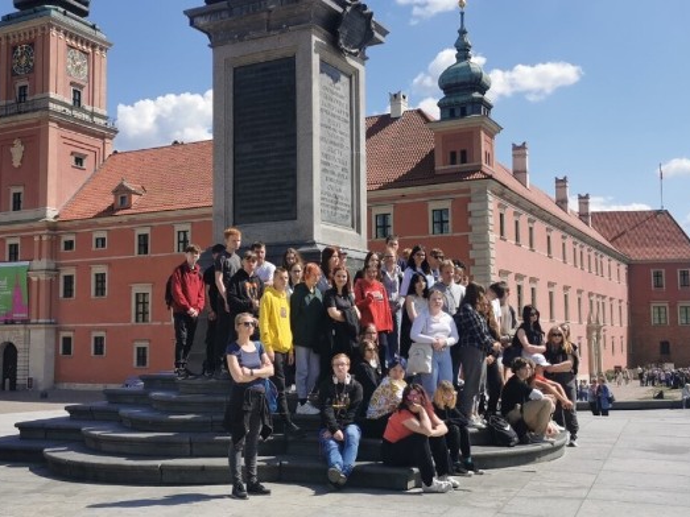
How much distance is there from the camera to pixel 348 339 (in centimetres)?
932

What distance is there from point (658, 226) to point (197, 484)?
237 ft

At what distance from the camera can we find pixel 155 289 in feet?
142

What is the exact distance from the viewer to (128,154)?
1964 inches

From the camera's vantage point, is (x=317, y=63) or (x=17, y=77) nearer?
(x=317, y=63)

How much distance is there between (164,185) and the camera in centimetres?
4586

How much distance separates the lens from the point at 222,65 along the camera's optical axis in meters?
12.6

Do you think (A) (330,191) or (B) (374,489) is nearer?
(B) (374,489)

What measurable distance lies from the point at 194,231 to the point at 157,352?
6.57m

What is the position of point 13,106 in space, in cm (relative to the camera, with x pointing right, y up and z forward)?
(-1901, 875, 4772)

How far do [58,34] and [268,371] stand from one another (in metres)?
44.8

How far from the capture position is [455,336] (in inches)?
373

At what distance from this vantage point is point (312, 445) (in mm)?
9111

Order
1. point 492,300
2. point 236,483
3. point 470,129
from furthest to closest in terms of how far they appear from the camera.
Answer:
1. point 470,129
2. point 492,300
3. point 236,483

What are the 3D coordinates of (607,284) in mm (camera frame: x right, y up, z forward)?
(19752, -1938, 63884)

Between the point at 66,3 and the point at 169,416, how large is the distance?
150ft

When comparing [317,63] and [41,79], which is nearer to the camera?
[317,63]

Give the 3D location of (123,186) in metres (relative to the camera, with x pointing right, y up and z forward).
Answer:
(-11.99, 3.89, 45.14)

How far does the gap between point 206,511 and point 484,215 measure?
30.2 metres

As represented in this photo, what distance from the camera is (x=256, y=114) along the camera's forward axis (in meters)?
12.3

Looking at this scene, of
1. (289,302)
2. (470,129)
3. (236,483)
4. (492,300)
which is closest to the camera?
(236,483)

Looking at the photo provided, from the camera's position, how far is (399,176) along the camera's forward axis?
3843cm

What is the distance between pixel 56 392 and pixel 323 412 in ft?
129
